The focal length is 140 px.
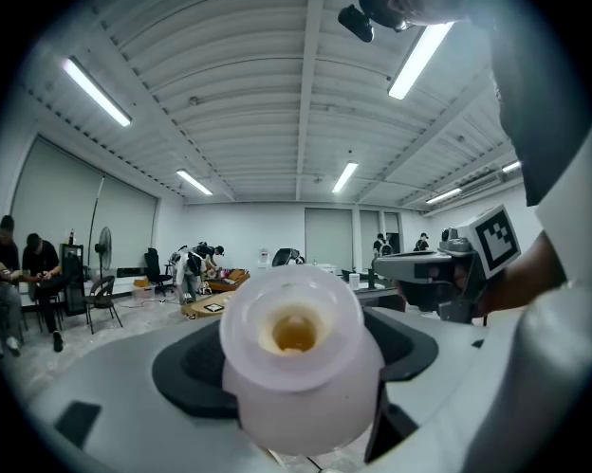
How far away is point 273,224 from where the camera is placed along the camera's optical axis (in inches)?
164.04

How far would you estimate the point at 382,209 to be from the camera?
4.33 metres

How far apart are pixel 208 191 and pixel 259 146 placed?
1.70 m

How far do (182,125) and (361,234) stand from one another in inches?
195.78

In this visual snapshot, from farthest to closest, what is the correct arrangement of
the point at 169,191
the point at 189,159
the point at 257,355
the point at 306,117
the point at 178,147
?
the point at 169,191 > the point at 189,159 > the point at 178,147 > the point at 306,117 > the point at 257,355

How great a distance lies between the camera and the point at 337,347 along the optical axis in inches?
2.76

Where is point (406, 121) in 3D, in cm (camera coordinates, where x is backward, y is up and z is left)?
(-136.0, 159.6, -151.8)

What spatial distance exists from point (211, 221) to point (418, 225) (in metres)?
7.11

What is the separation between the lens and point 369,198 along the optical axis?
4.12 m

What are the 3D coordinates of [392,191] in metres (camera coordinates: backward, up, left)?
(-3.475, 1.285, -2.690)

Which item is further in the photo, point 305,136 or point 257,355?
point 305,136

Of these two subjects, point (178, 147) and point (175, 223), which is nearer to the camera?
point (178, 147)

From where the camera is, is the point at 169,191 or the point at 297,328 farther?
the point at 169,191

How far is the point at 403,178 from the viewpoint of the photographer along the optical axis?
279.5 cm

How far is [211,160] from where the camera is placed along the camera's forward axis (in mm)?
2417

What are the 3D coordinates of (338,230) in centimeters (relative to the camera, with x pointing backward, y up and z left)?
(-431.4, 17.6, -130.1)

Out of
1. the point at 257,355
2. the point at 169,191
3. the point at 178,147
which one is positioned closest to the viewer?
the point at 257,355

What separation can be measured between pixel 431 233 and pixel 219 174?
7.16 meters

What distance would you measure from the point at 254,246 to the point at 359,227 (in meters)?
3.24

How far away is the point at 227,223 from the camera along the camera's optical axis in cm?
410.3

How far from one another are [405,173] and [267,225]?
380.0 cm

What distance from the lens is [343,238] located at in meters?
4.31

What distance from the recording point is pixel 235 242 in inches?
159.63
